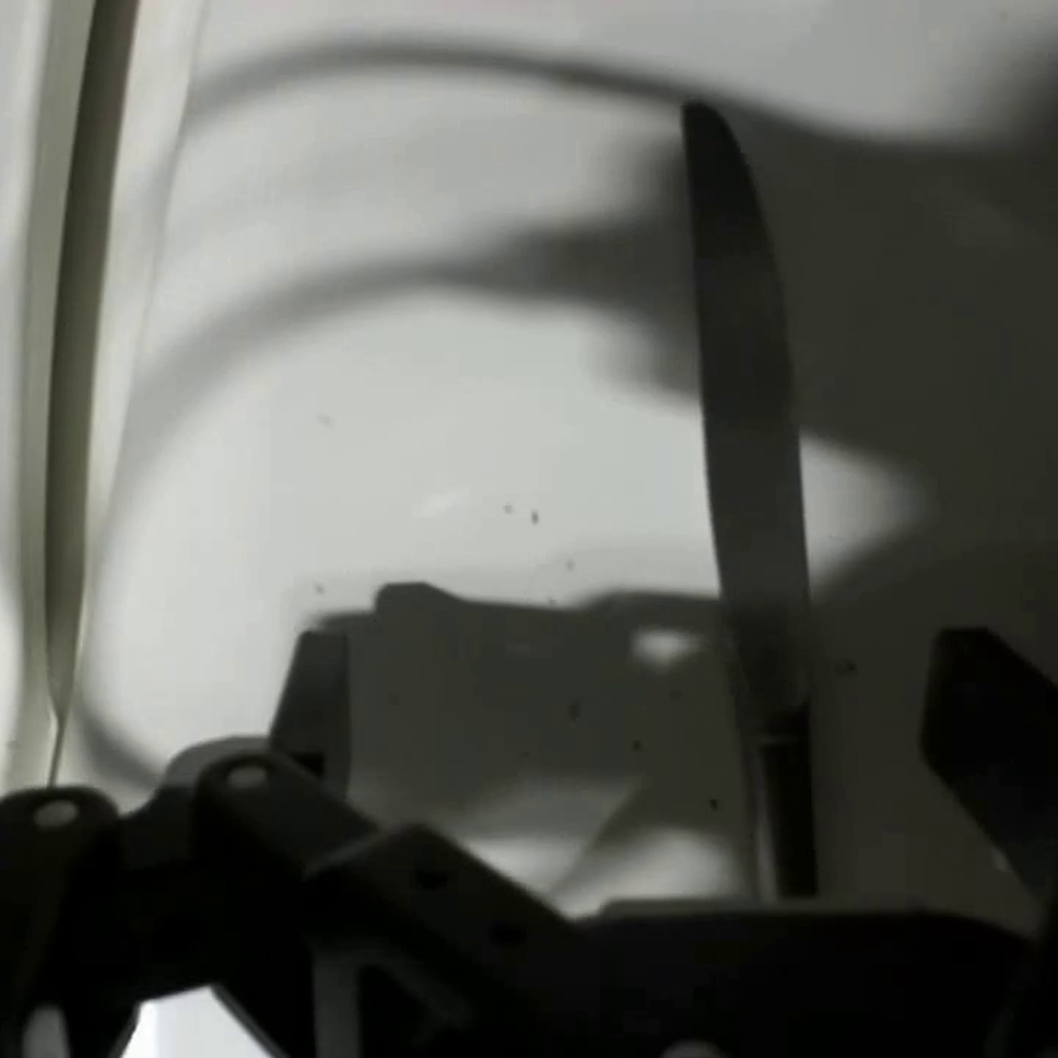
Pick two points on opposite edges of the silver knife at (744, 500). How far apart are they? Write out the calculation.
Physical span ~ 1.7 cm
Edge pixels: (709, 503), (802, 496)
Apparent span = sqrt((802 - 709)**2 + (503 - 496)**2) = 93 px
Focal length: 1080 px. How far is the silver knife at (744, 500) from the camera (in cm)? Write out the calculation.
Depth = focal length * physical span / apparent span = 1080 * 1.7 / 93 = 19.7 cm
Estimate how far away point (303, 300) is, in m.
0.19
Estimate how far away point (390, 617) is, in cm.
18.2
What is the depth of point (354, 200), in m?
0.19
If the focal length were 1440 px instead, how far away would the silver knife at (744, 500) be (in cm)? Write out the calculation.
Depth = focal length * physical span / apparent span = 1440 * 1.7 / 93 = 26.3 cm
